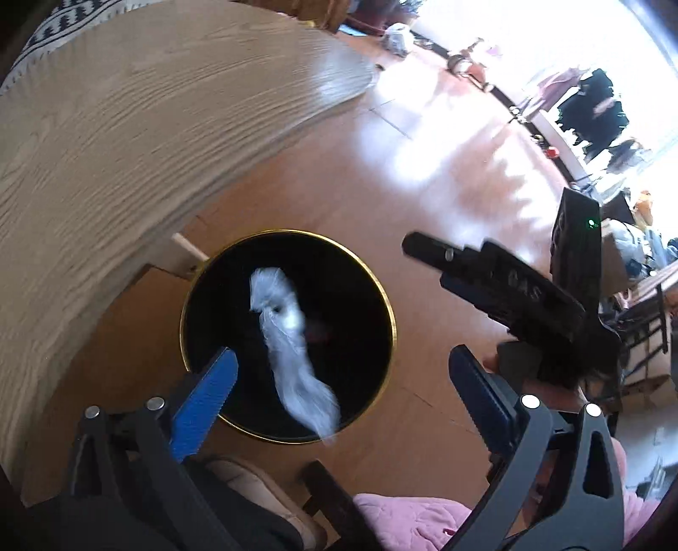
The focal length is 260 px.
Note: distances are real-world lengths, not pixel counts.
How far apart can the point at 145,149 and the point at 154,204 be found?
0.034 metres

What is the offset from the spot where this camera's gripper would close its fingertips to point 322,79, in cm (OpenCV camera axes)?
(-1.2, -16.7, 1.0)

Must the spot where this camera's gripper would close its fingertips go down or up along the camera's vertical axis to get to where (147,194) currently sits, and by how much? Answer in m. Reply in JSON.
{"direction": "up", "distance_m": 0.066}

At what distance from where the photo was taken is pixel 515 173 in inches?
53.24

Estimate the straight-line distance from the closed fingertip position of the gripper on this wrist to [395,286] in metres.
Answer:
0.567

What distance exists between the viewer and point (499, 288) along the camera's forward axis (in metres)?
0.130

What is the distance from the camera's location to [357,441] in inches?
19.48

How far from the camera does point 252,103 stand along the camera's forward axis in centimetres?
11.2

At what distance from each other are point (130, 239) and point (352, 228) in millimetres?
643

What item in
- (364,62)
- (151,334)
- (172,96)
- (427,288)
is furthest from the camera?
(427,288)

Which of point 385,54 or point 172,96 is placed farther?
point 385,54

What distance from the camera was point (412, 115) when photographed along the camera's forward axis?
1073 mm

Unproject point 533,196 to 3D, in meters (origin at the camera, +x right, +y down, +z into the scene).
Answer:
(1.321, -0.534, 1.360)

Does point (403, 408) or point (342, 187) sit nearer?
point (403, 408)

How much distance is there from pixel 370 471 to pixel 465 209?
96.0cm

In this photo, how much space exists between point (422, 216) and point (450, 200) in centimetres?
20.7

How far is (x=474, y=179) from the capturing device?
106.2 cm

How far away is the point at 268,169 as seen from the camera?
662 millimetres

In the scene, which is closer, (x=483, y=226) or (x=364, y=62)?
(x=364, y=62)

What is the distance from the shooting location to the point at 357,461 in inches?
18.77

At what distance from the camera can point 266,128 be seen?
0.355 ft

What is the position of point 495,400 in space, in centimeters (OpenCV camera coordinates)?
(5.1, 4.1, 6.7)

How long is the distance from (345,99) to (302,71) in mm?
41

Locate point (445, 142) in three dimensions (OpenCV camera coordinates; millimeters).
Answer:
(518, -653, 1088)

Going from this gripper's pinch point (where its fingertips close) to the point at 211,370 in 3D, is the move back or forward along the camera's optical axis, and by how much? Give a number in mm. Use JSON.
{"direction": "back", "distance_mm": 47}

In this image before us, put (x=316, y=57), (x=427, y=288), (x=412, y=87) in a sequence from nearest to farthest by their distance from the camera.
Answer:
(x=316, y=57) → (x=427, y=288) → (x=412, y=87)

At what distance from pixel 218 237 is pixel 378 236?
1.382 feet
